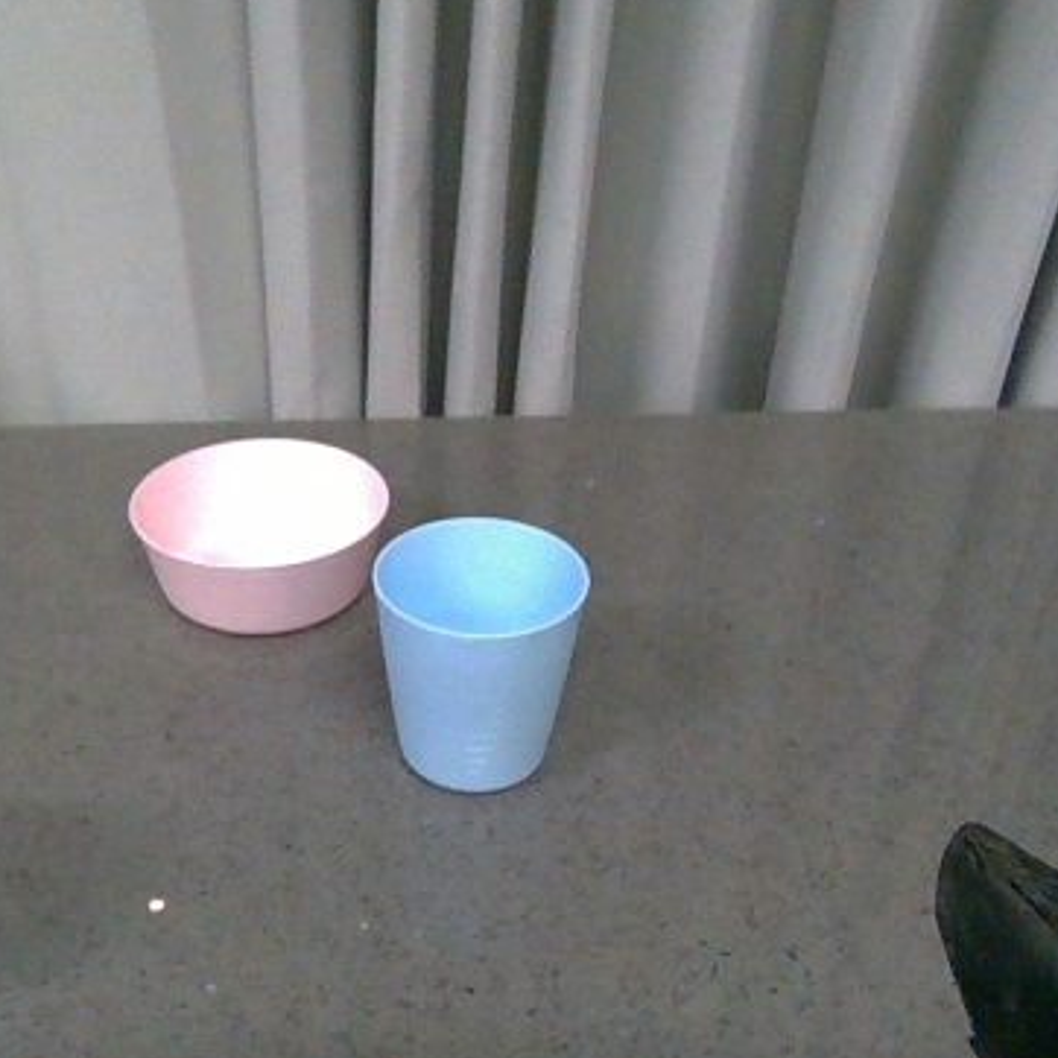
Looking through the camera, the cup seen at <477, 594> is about 45.5 cm away.
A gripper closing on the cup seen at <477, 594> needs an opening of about 6.6 cm.
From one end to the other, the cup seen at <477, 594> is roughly 10.2 cm.
